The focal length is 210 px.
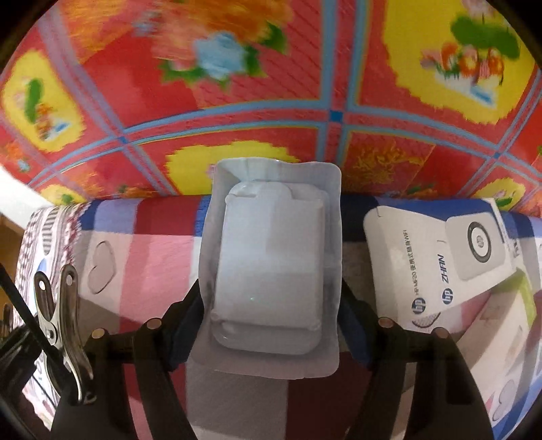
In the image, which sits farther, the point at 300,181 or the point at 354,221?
the point at 354,221

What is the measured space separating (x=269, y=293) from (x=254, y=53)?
113mm

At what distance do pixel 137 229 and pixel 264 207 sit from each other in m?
0.153

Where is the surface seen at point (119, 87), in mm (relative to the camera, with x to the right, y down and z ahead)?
(-95, -87, 82)

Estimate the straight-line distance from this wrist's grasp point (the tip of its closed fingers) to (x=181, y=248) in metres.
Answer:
0.087

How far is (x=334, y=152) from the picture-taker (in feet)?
0.437

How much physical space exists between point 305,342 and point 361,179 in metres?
0.129

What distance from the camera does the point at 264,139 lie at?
131 millimetres

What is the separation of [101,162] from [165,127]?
9.7cm

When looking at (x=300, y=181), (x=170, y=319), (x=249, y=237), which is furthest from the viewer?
(x=300, y=181)

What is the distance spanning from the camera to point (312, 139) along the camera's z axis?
12.6cm

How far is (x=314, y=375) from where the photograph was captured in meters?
0.085

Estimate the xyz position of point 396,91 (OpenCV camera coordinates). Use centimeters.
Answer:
(6.8, -7.3, 8.0)

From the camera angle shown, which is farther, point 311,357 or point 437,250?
point 437,250

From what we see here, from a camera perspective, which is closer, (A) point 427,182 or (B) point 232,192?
(B) point 232,192

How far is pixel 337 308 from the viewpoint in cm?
9.2

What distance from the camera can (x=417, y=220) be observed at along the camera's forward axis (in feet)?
0.392

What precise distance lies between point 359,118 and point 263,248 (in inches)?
3.67

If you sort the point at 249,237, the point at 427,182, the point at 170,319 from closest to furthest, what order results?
the point at 170,319, the point at 249,237, the point at 427,182

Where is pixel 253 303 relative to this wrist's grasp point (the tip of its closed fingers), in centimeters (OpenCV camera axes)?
(-0.8, -0.3, -4.3)

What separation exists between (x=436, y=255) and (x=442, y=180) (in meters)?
0.081

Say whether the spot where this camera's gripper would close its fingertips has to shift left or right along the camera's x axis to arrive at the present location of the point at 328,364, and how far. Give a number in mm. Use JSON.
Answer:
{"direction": "right", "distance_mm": 28}

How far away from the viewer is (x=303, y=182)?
0.122 meters

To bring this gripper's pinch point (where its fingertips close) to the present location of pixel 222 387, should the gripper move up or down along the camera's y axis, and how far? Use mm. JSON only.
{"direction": "down", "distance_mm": 80}

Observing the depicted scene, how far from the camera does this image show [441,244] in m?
0.110

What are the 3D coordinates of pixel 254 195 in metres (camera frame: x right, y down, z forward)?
(-0.008, -0.017, 0.107)

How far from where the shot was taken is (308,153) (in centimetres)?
13.8
